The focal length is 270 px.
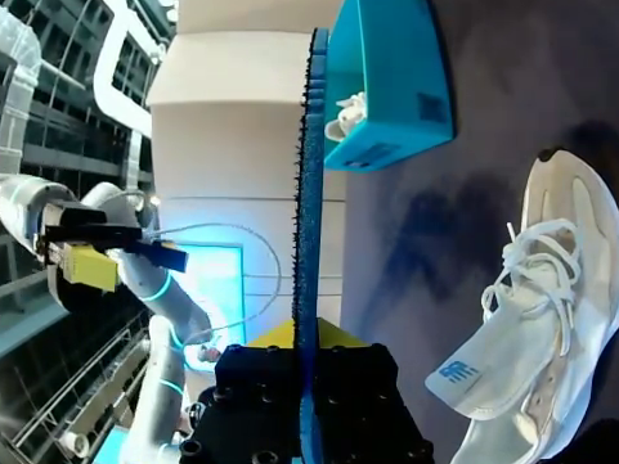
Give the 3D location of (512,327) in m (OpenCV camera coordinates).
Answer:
(0.123, 0.059, 0.123)

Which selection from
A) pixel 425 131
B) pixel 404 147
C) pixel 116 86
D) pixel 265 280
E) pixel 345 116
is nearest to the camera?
pixel 425 131

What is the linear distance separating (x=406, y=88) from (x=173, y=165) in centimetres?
175.7

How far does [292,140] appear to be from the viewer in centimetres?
170.4

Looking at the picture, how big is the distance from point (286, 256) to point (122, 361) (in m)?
6.37

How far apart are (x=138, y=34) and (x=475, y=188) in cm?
713.9

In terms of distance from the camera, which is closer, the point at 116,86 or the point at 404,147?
the point at 404,147

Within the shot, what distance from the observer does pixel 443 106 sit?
1.078ft

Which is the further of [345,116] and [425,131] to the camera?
[345,116]

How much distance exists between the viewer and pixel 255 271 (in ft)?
6.38

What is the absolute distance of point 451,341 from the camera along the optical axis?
1.106 feet

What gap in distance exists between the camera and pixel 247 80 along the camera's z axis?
1.51 m

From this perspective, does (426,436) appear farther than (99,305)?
No

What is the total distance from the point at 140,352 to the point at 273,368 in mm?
8209

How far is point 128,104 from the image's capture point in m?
4.59

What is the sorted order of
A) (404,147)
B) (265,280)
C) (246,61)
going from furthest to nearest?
(265,280) > (246,61) > (404,147)

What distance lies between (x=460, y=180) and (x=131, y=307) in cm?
790.6

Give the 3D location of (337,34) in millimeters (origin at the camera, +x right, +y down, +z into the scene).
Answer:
(64, -436, 480)

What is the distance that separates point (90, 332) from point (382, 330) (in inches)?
257.17

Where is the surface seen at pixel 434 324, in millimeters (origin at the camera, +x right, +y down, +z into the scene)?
(200, 151, 386)

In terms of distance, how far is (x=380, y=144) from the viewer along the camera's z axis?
41.1cm

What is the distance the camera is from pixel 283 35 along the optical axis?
164.7 centimetres

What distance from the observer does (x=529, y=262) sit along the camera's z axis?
138mm
